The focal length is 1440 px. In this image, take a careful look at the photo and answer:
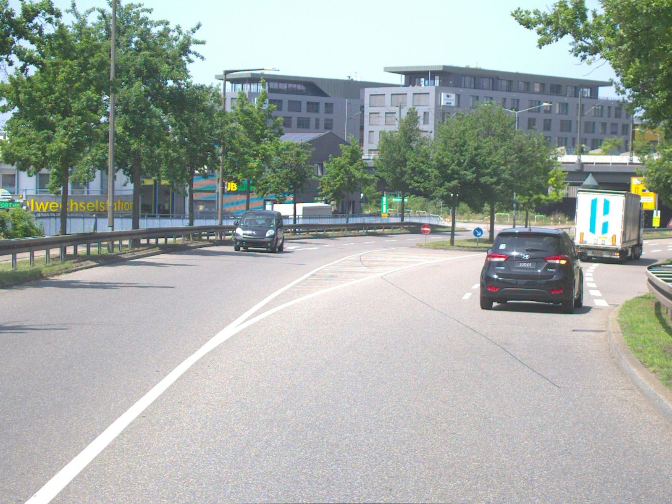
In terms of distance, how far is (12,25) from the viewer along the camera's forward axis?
2754 centimetres

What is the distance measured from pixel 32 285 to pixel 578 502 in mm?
22009

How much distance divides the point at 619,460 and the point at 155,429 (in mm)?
3325

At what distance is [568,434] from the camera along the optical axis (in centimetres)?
1079

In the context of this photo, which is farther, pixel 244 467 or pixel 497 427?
pixel 497 427

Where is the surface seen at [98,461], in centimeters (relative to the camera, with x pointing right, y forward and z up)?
(-151, 919, -133)

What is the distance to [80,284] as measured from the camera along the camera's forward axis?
97.2ft

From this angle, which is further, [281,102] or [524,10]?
[281,102]

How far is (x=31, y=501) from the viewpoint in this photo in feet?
25.8

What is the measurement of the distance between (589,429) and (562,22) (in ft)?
59.6

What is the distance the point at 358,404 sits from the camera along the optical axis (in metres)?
12.3

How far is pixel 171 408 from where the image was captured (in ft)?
38.1

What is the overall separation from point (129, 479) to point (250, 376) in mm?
5544

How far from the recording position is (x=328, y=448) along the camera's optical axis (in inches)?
387

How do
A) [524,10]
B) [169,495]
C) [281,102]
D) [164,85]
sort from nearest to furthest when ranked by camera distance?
1. [169,495]
2. [524,10]
3. [164,85]
4. [281,102]

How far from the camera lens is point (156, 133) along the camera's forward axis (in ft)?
169

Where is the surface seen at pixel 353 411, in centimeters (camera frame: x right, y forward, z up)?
(14, 1184, -130)

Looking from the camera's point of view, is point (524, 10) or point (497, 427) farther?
point (524, 10)

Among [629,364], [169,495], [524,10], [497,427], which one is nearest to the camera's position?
[169,495]

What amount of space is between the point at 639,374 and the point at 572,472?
6159 mm

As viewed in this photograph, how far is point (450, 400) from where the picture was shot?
1275cm

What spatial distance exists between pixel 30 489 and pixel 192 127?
4678 centimetres

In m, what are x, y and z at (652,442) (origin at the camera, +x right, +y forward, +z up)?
(2.33, 10.59, -1.39)
